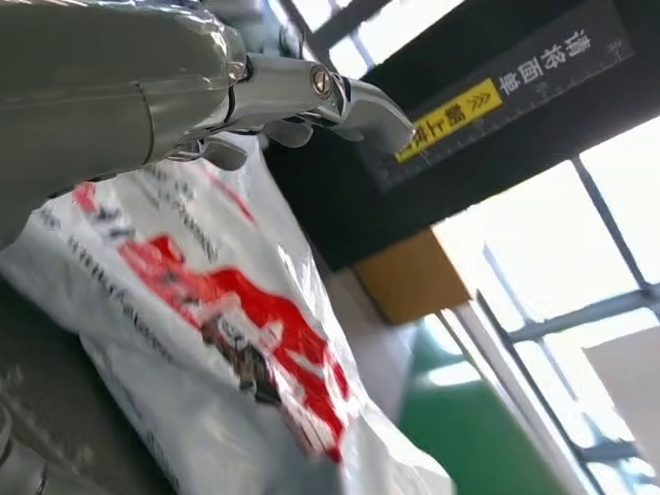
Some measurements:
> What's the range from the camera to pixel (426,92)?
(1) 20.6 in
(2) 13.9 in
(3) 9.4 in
2
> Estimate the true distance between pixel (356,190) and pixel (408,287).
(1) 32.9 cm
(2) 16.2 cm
2
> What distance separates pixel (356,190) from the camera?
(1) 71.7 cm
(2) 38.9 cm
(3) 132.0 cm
2
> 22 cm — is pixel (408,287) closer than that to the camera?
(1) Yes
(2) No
2
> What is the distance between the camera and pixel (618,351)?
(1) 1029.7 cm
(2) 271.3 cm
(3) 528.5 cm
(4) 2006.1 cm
2
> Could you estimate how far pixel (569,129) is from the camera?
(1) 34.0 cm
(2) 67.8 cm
1
